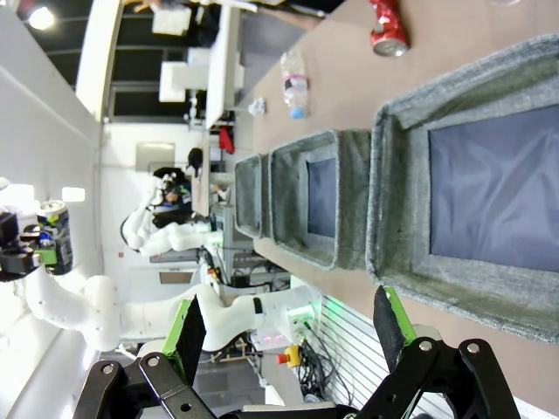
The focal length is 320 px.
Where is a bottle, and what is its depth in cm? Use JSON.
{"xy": [293, 74], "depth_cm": 68.7}
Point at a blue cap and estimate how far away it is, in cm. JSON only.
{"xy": [298, 113], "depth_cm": 69.3}
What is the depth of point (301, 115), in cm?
70.0
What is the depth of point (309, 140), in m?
0.567
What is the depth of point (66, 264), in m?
0.434
